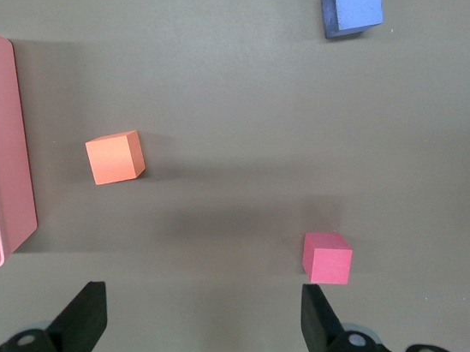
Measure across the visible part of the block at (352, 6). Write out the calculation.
True span ≈ 7.7 cm
Endpoints: (322, 12), (381, 1)
Span in the image = sqrt((381 - 322)^2 + (12 - 1)^2) = 60 px
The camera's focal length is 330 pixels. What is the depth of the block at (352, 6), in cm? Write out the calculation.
Distance from the camera = focal length * true span / span in the image = 330 * 7.7 / 60 = 42.4 cm
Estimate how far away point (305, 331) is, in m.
0.143
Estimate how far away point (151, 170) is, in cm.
52.7
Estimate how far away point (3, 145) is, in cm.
45.0
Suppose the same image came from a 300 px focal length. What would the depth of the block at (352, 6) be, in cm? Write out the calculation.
Distance from the camera = focal length * true span / span in the image = 300 * 7.7 / 60 = 38.5 cm
